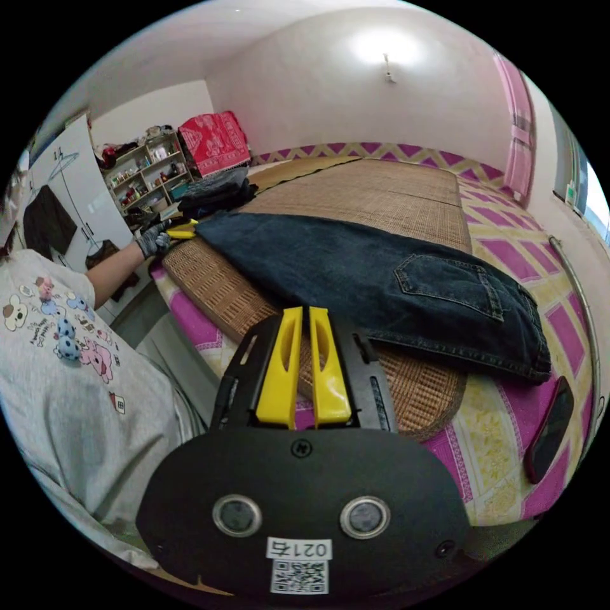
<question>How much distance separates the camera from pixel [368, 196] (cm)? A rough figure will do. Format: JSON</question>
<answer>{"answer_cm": 51}</answer>
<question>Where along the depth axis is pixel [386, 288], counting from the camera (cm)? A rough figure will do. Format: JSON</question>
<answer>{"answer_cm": 23}</answer>
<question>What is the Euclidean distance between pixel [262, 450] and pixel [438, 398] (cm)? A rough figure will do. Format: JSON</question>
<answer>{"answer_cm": 18}</answer>
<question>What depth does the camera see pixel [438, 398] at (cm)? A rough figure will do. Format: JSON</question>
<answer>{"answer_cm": 14}</answer>
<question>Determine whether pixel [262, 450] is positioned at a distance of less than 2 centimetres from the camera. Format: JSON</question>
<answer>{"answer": false}</answer>
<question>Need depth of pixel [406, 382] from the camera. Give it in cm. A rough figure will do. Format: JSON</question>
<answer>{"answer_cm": 16}</answer>
